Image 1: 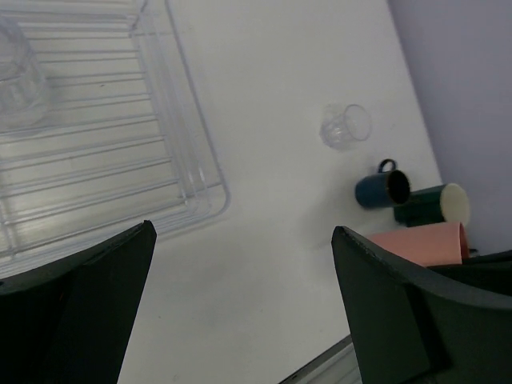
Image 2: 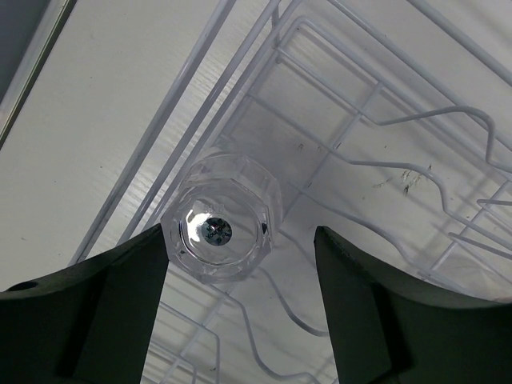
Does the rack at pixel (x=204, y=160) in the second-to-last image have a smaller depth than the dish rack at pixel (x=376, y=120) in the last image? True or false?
False.
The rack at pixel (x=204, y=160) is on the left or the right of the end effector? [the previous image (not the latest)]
left
